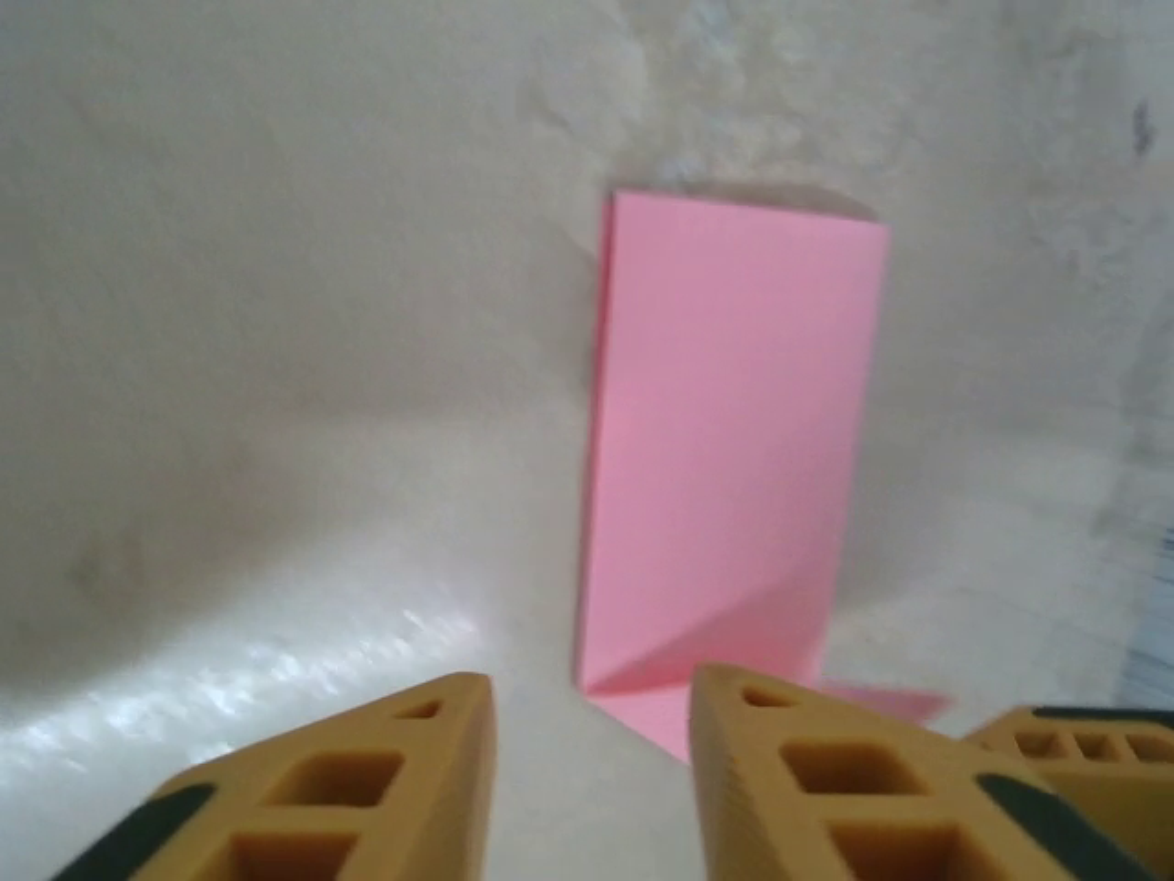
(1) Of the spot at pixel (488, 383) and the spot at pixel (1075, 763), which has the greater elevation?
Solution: The spot at pixel (1075, 763).
